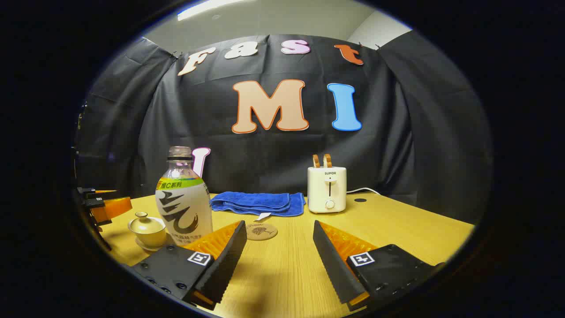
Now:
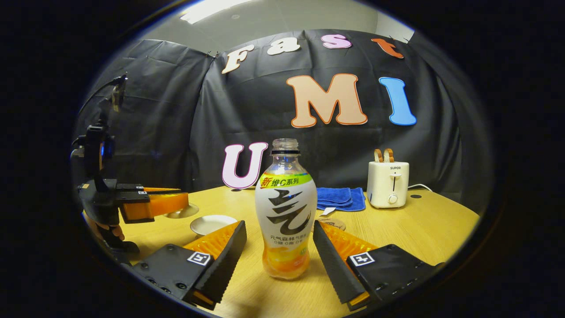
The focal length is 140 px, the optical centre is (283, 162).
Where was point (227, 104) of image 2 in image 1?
[176, 108]
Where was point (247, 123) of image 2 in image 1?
[192, 128]
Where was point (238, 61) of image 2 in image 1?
[196, 63]
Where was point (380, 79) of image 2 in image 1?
[329, 85]
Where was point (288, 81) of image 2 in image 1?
[235, 86]
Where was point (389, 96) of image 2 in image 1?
[334, 103]
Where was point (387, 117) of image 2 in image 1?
[330, 123]
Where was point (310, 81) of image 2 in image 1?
[256, 87]
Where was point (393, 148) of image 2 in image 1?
[333, 153]
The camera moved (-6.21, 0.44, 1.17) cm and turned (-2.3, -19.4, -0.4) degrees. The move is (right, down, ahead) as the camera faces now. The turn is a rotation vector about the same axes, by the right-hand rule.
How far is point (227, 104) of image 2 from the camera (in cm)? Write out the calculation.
Match in image 1: (176, 108)
Lens distortion: too large to triangulate
Depth ≈ 78.5 cm
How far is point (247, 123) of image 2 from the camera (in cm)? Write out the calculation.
Match in image 1: (192, 128)
Lens distortion: too large to triangulate
Depth ≈ 76.4 cm
